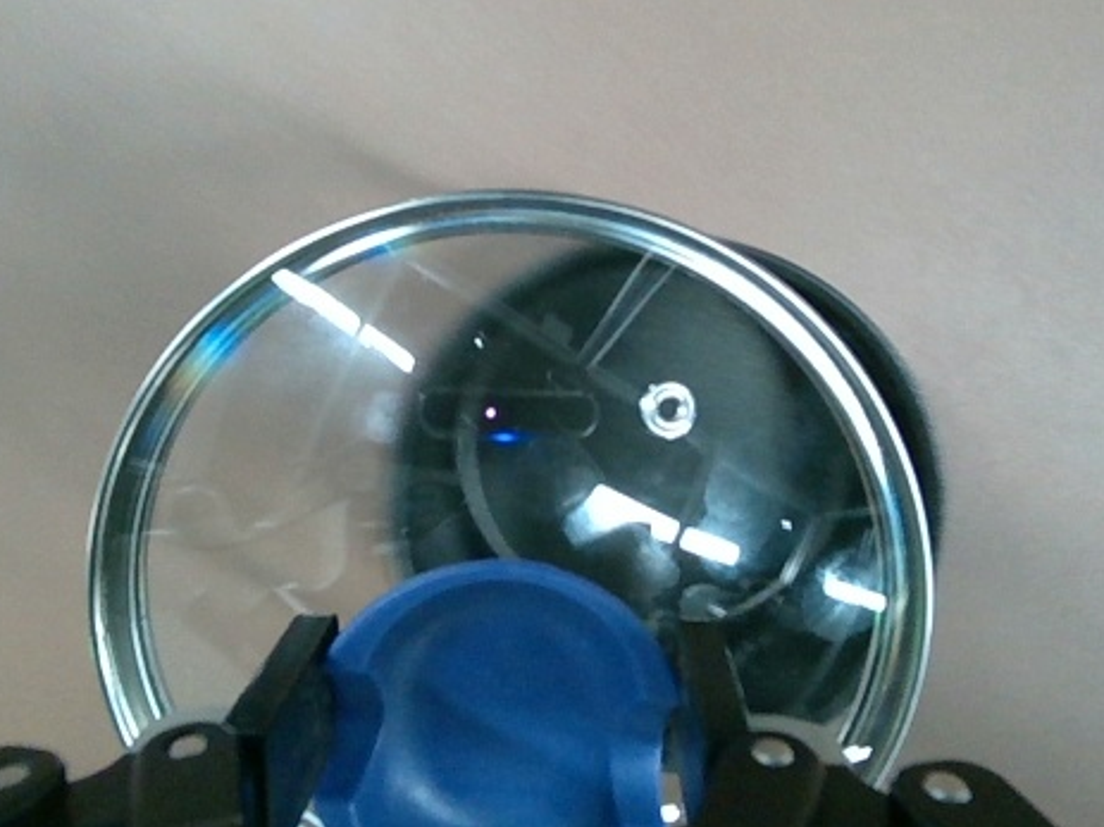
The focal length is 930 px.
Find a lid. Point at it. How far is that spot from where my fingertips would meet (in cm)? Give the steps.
Where the fingertips would meet: pixel (505, 700), depth ~ 16.4 cm
Lid: pixel (563, 382), depth ~ 24.1 cm
Ahead = object depth - fingertip depth = 24.1 - 16.4 = 7.7 cm
Right of the fingertips ~ 1.1 cm
Down from the fingertips ~ -5.4 cm
Distance = sqrt(ahead**2 + right**2 + down**2) = sqrt(7.7**2 + 1.1**2 + (-5.4)**2) = 9.5 cm
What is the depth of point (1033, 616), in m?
0.363
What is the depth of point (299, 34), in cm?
35.3
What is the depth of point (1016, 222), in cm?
34.6
